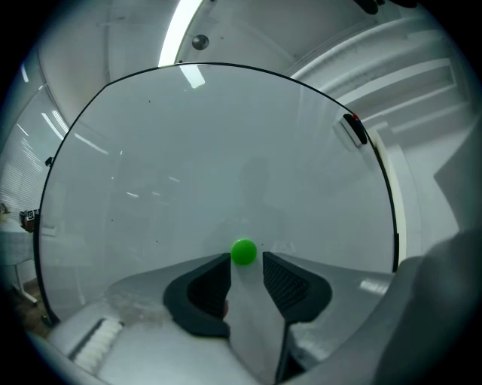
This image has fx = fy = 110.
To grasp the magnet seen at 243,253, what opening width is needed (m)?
roughly 0.031 meters
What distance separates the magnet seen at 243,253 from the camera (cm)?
roughly 12.3 centimeters
